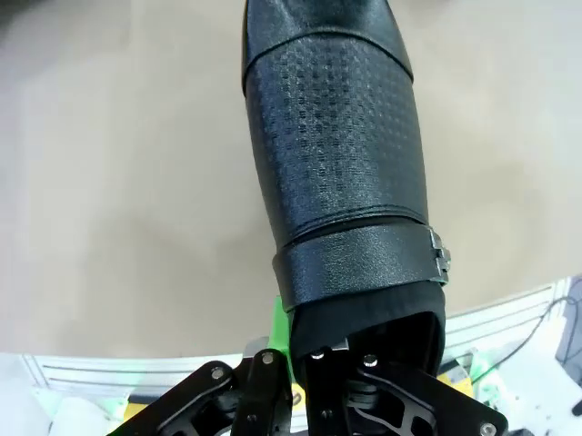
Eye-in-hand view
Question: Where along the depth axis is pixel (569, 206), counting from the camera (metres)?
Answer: Roughly 0.272 m.

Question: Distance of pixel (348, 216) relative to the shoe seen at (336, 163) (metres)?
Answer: Roughly 0.019 m.

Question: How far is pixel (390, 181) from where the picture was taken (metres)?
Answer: Roughly 0.116 m.

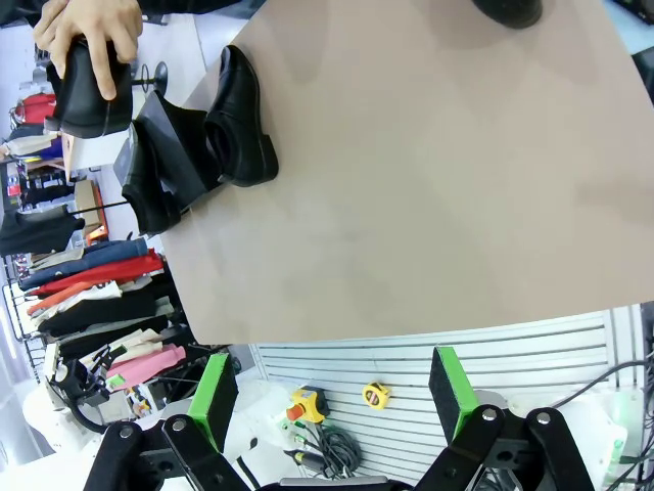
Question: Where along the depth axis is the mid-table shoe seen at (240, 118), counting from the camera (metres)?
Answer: Roughly 0.560 m.

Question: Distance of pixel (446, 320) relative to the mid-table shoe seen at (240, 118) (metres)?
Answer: Roughly 0.437 m.

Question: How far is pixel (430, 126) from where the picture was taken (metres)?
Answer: Roughly 0.407 m.

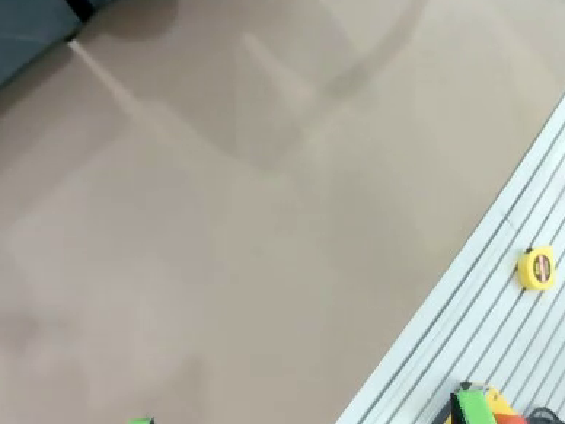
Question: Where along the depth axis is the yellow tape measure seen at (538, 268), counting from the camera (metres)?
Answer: Roughly 0.672 m.

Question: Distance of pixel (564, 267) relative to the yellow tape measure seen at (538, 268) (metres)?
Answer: Roughly 0.090 m.

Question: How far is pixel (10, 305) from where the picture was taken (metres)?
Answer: Roughly 0.329 m.

